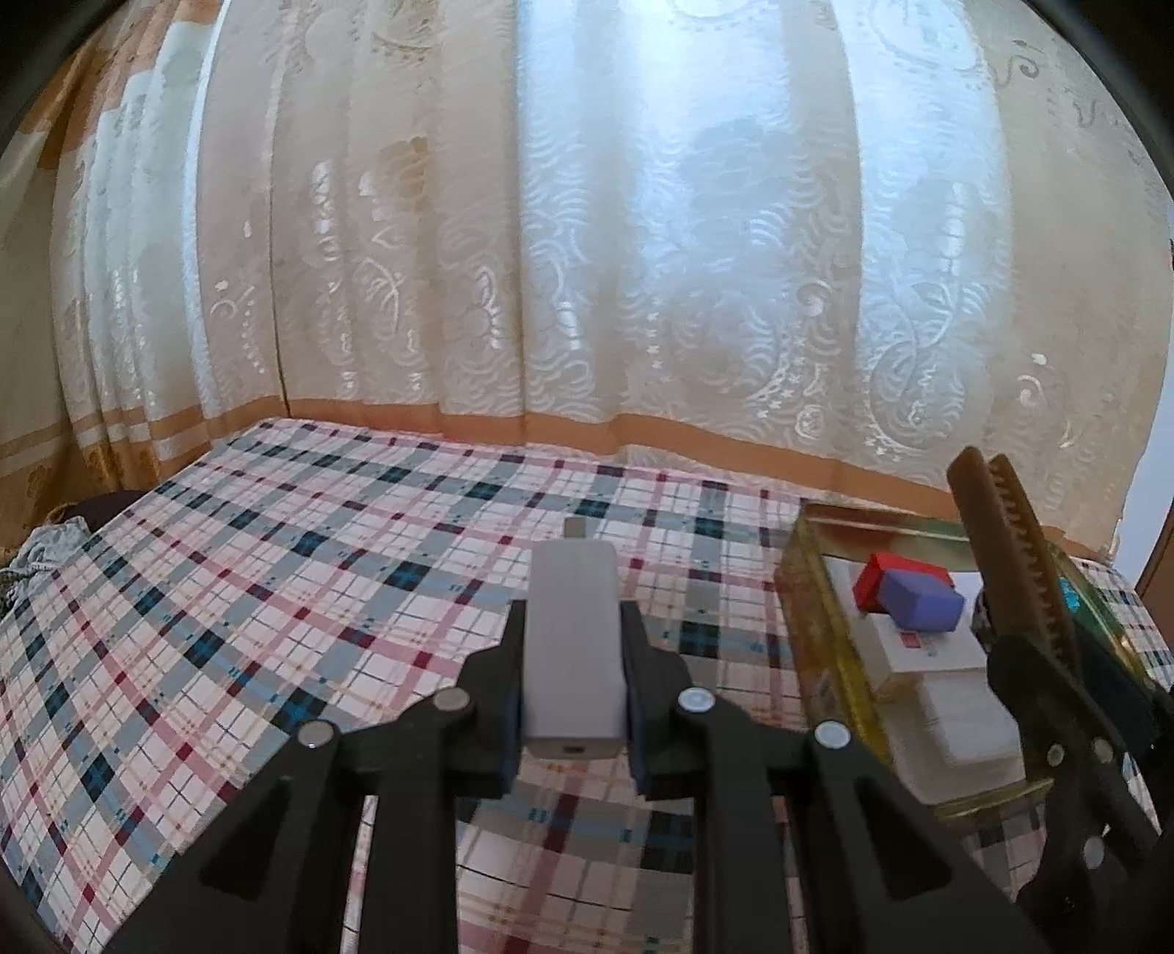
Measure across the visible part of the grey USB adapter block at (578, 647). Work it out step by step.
Real size ≈ 2.0 cm
Opposite edges: (523, 647), (621, 647)
Size in pixels = 621 - 523 = 98 px
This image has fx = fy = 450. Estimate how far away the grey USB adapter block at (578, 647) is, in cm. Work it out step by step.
Depth = focal length × real size / size in pixels = 450 × 2.0 / 98 = 9.2 cm
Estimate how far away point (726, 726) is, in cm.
7.0
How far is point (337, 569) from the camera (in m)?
0.247
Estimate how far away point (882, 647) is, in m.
0.168
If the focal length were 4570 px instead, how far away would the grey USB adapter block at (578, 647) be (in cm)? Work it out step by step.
Depth = focal length × real size / size in pixels = 4570 × 2.0 / 98 = 93.3 cm
